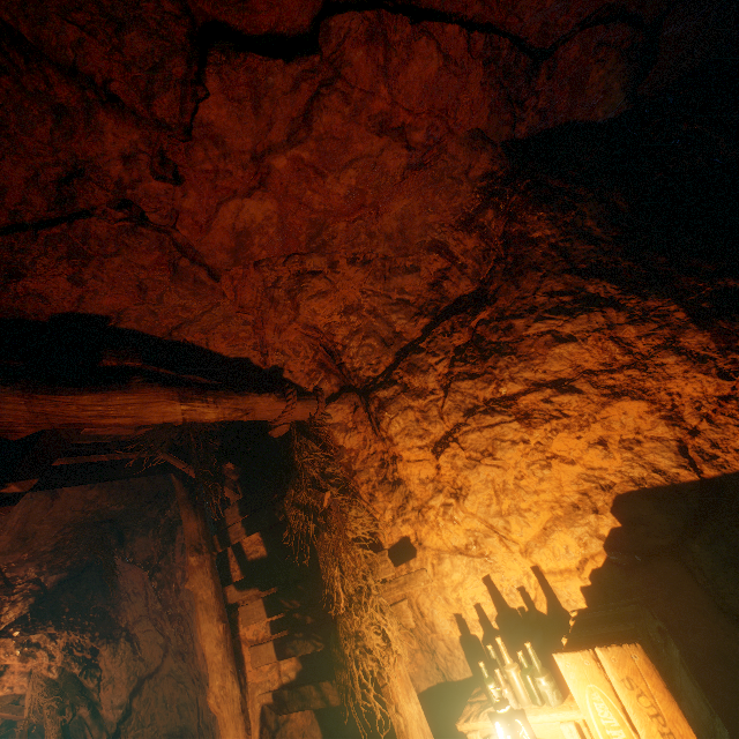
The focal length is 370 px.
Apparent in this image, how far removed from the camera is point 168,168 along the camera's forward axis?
2.14m

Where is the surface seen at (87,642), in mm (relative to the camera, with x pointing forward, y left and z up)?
(7332, 5602, -5419)

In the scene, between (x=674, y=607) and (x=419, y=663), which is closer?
(x=674, y=607)

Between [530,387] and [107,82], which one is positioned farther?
[530,387]

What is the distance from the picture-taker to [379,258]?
3586 millimetres

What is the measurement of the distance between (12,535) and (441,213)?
7.28 metres

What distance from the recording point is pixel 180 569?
6305mm

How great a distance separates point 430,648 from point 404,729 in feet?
2.90

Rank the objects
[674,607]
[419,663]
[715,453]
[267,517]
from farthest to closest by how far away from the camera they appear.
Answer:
[267,517] > [419,663] > [674,607] > [715,453]

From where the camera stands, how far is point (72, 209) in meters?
2.12

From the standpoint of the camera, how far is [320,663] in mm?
4609

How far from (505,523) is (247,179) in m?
3.68

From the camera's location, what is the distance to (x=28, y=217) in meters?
2.05

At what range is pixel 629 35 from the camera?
2.51 m

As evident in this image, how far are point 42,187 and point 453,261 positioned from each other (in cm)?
316

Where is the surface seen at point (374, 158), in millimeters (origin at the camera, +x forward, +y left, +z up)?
(2541, -36, 1449)

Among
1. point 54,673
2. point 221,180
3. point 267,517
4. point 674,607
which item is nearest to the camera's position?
point 221,180

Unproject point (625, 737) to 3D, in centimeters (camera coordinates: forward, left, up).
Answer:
(233, -161, -232)

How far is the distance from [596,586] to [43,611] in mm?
8979

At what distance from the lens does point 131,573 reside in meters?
7.12

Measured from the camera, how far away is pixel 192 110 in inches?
73.9

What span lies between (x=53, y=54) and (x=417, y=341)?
3187mm

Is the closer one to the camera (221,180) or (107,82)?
(107,82)
